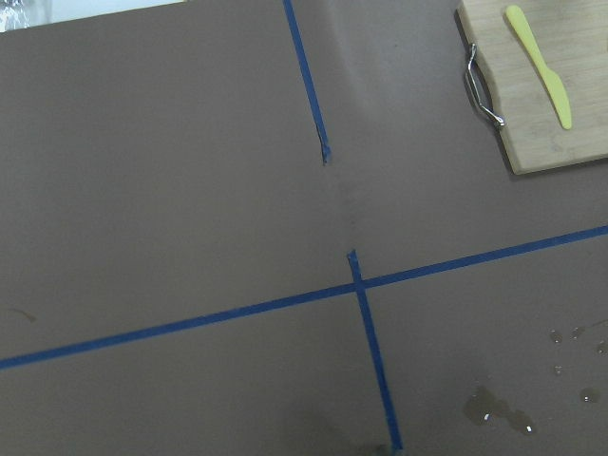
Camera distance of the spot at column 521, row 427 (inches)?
Looks like 17.9 in.
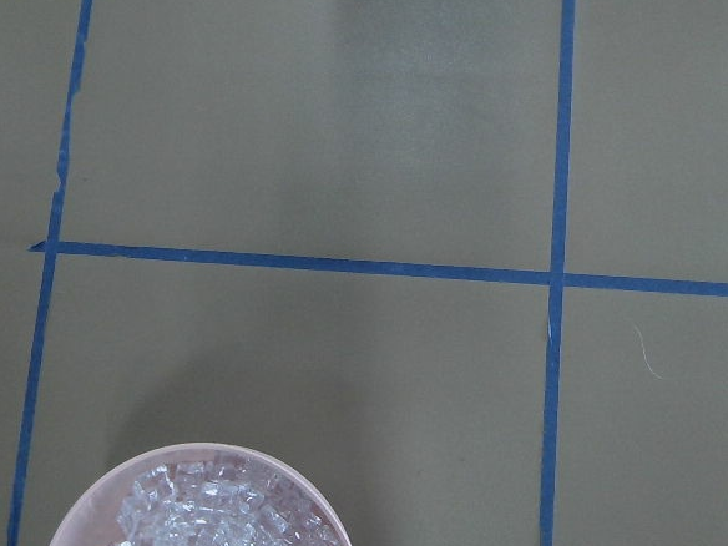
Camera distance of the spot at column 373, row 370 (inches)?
Looks like 17.5 in.
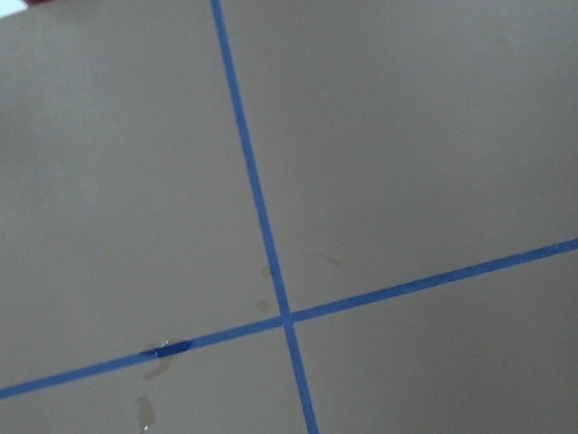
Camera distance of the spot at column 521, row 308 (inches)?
Looks like 16.2 in.
